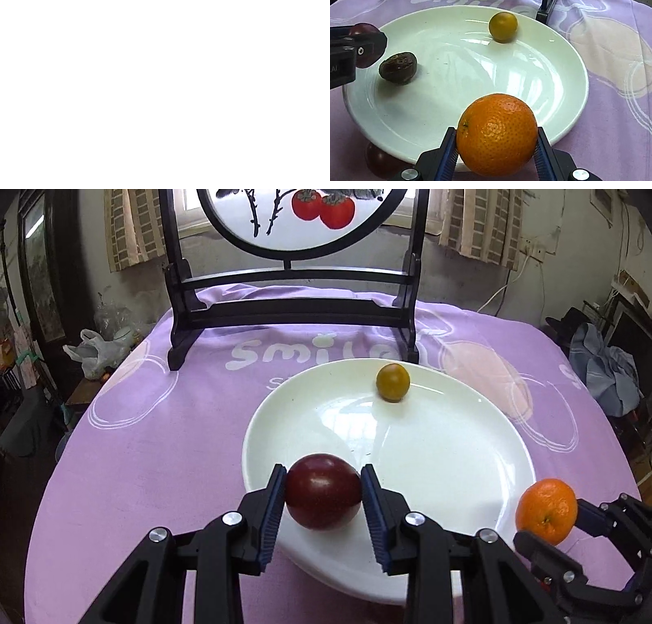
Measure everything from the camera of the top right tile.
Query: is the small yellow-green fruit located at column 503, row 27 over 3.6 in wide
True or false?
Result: false
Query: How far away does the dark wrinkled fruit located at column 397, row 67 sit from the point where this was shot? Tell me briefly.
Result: Around 8 in.
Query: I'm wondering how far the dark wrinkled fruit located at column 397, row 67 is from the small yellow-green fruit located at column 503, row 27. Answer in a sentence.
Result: It comes to 5 in.
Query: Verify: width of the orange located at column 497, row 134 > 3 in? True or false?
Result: false
